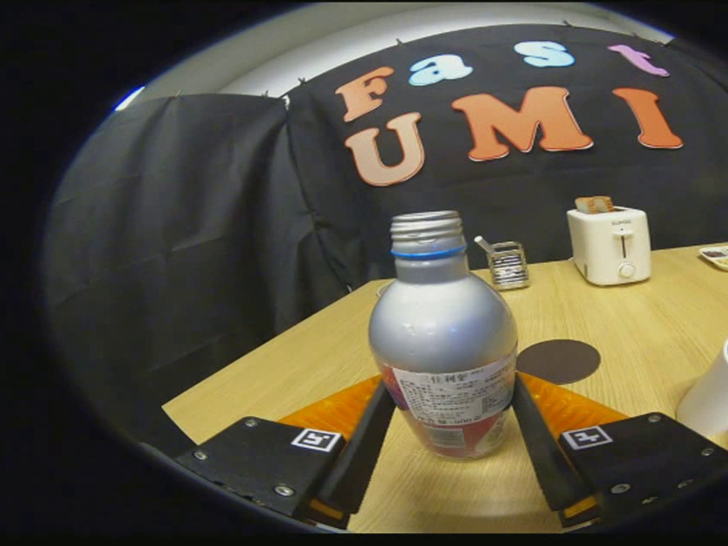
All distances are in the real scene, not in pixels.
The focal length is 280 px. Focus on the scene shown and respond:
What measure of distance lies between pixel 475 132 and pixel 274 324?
1.124m

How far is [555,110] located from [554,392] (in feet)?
2.866

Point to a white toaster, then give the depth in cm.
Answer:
[609,244], 35.2 cm

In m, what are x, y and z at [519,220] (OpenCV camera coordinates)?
(0.467, -0.194, 0.765)

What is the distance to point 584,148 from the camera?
53.8 centimetres

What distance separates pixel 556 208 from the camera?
668 millimetres

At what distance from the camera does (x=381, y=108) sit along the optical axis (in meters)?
0.944

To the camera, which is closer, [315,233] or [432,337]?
[432,337]

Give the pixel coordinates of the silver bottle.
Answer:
[442,338]

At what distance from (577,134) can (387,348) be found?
2.799 feet

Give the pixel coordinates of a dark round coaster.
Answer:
[558, 361]

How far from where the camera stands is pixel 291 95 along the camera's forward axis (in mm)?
1135

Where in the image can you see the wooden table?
(653, 329)

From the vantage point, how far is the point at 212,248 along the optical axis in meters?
0.983

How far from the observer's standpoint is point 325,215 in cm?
125.4

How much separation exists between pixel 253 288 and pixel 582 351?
111.7cm

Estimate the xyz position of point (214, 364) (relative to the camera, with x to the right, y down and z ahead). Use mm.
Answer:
(-605, 379, 939)

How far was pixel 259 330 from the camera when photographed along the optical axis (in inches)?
43.72

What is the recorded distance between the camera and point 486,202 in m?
0.822

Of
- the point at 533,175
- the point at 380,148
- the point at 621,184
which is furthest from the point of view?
the point at 380,148

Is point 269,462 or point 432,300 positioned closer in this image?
point 269,462
